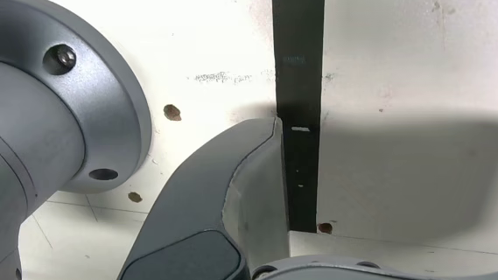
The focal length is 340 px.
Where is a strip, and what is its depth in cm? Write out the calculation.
Position in the image: (298, 73)
Endpoints: (276, 87), (320, 87)
Span in pixels = 320 − 276 = 44 px
Physical span ≈ 1.9 cm
Depth = focal length × physical span ÷ span in pixels = 340 × 1.9 ÷ 44 = 14.7 cm
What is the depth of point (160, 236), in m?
0.076
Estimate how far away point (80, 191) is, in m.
0.190
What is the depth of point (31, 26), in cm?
13.8
